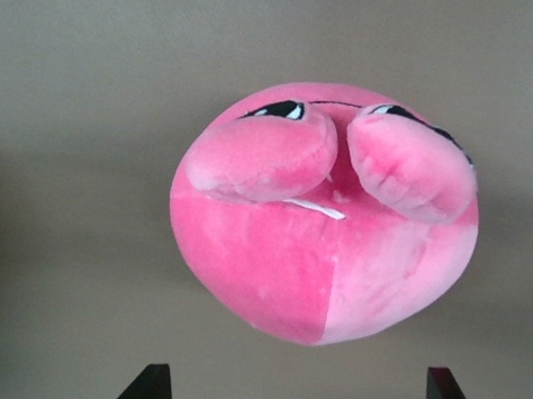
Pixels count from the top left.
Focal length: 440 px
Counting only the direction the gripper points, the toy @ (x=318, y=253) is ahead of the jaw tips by 4.4 cm.
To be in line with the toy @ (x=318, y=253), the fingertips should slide 0.5 cm right.
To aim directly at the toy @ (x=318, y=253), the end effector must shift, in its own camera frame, up.
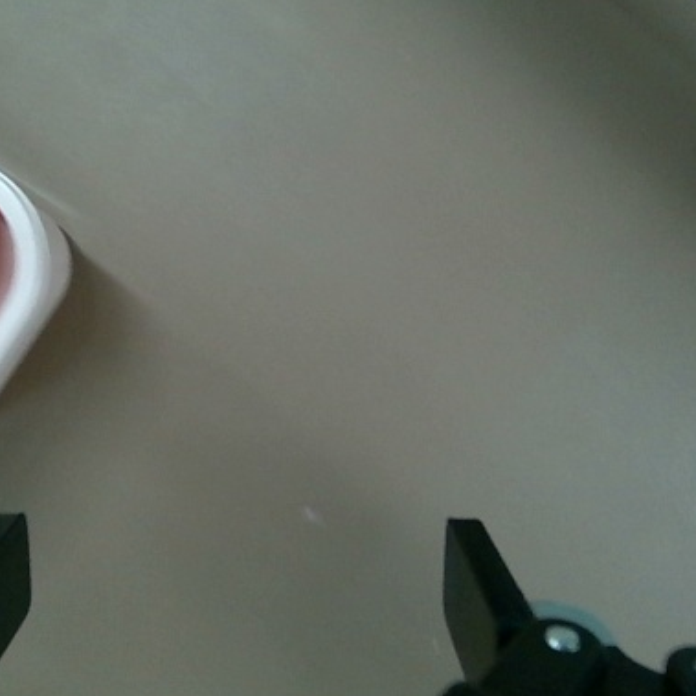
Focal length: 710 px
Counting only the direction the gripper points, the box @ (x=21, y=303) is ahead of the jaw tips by 22.0 cm.
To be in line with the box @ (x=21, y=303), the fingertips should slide 13.1 cm left.
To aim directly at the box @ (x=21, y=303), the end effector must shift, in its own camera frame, up.
